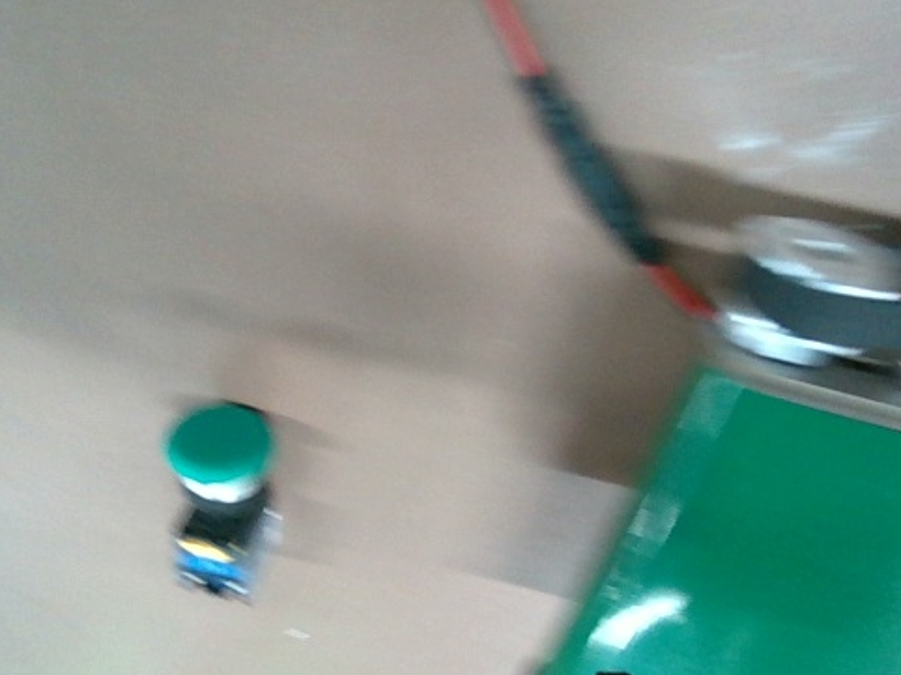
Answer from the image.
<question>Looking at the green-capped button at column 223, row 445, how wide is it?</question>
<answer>~3.6 centimeters</answer>
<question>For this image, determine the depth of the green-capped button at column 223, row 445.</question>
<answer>~25.8 centimeters</answer>
